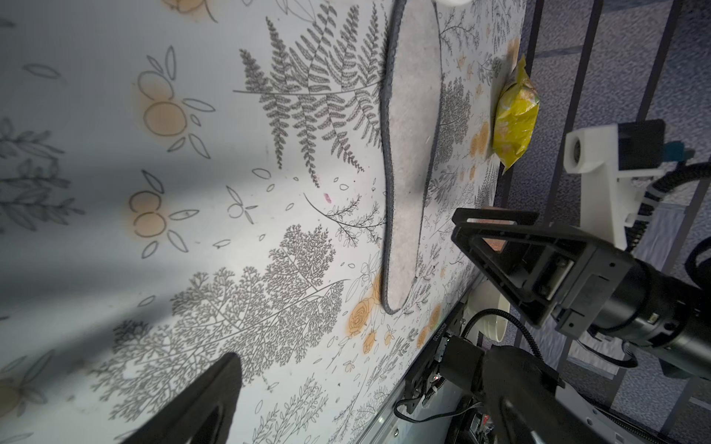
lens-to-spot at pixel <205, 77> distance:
10 centimetres.
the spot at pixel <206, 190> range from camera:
10 centimetres.
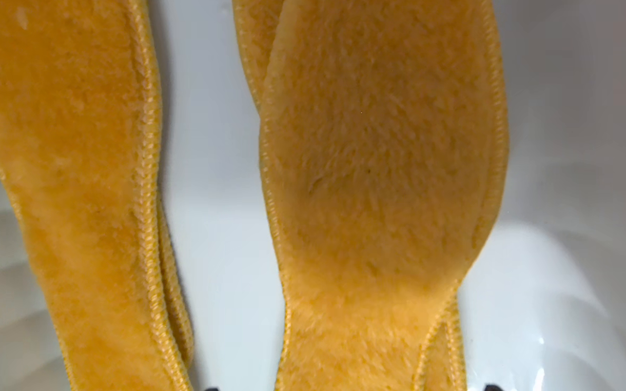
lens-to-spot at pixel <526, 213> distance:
13 centimetres.
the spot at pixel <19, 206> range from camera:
16 centimetres.
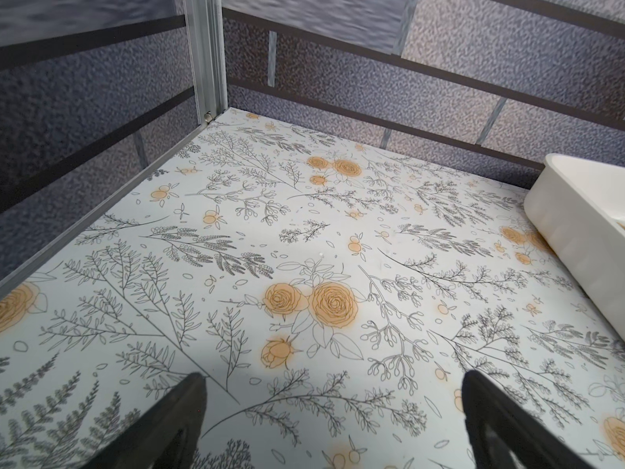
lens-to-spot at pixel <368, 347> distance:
19 centimetres.
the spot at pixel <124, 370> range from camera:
16 centimetres.
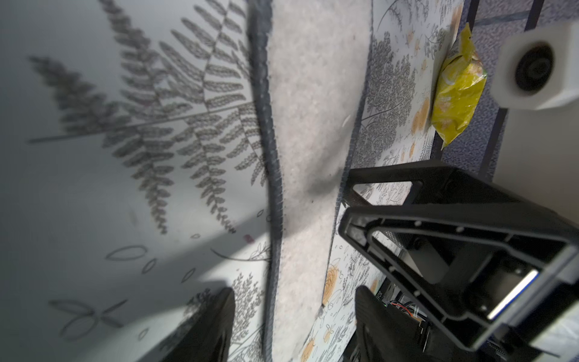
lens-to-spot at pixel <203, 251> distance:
8 centimetres.
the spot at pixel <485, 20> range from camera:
38 centimetres.
